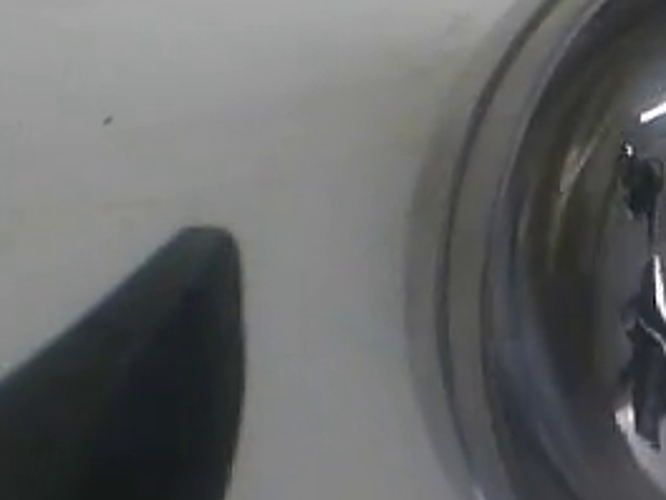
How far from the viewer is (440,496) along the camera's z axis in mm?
270

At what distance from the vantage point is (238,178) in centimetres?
25.6

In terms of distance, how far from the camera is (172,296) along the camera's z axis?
0.104 metres

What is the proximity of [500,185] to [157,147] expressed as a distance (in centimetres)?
8.6

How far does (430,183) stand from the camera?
0.267m

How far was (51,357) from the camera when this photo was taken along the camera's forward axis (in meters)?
0.096

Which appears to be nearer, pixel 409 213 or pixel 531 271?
pixel 531 271

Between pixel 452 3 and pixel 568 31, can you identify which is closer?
pixel 568 31

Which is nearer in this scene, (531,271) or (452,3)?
(531,271)

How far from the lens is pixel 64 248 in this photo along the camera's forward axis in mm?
249

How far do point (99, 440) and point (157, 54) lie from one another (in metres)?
0.175

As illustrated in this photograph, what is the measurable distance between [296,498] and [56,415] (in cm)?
18.0

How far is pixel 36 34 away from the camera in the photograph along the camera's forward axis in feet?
0.806

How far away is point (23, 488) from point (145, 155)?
0.178m

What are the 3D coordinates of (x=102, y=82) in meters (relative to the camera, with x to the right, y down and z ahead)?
(-0.045, -0.033, 0.249)

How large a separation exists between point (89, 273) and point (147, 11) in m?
0.052

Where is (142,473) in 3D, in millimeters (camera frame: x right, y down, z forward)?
(-13, 16, 95)

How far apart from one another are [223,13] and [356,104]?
0.033 metres

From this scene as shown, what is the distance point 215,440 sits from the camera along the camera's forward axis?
11.7 cm

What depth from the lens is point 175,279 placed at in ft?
0.356

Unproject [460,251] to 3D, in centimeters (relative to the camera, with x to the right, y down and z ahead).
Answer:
(2.0, 0.0, 19.5)
